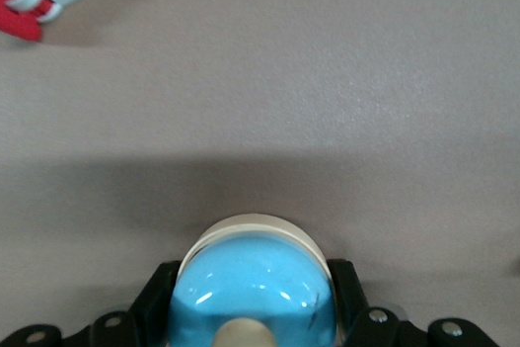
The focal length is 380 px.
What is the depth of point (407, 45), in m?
0.154
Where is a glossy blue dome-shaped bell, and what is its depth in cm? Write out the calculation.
Position in the image: (253, 310)
Edge pixels: (173, 295), (333, 295)
Span in the image = 333 - 173 = 160 px
Actual span ≈ 5.3 cm
Depth = focal length · actual span / span in the image = 380 · 5.3 / 160 = 12.6 cm
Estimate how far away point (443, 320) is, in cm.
10.7
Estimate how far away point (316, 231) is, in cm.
15.3
